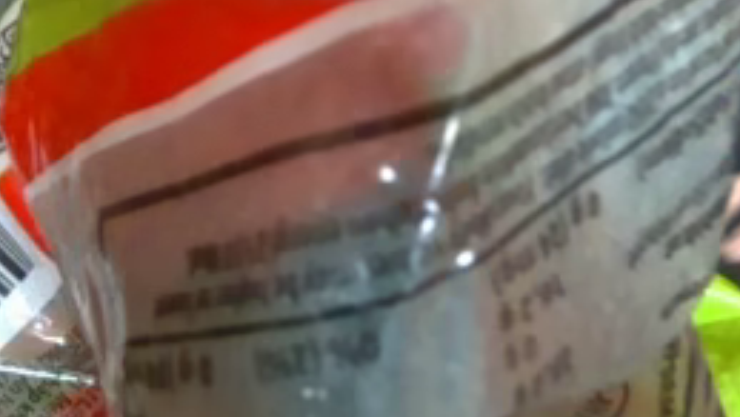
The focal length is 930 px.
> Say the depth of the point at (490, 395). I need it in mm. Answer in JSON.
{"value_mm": 63}
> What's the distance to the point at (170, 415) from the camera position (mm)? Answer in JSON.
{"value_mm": 65}
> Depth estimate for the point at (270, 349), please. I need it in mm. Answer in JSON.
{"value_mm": 62}
